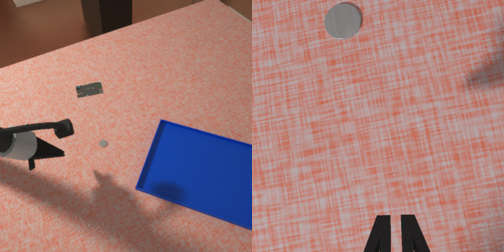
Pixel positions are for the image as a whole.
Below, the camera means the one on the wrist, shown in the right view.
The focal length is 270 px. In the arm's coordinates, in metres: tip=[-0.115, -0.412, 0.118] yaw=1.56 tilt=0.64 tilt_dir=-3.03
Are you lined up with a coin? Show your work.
Coin: at (342, 21)
Going straight down, the gripper lands at: (404, 190)
Offset right in the picture ≈ -0.036 m
Offset up in the picture ≈ 0.104 m
Picture right, in the arm's axes = (cos(yaw), sin(yaw)) = (cos(1.56), sin(1.56)) = (0.011, 1.000)
Picture up, in the arm's axes = (-sin(yaw), cos(yaw)) = (-1.000, 0.011)
Move = offset right * picture right + offset up * picture up = -0.036 * (0.011, 1.000) + 0.104 * (-1.000, 0.011) = (-0.104, -0.035) m
Target = tip + move = (-0.115, -0.412) + (-0.104, -0.035) = (-0.219, -0.447) m
Length of the move = sqrt((-0.104)^2 + (-0.035)^2) = 0.110 m
Lined up (within 0.02 m)? 0.110 >= 0.02, so no
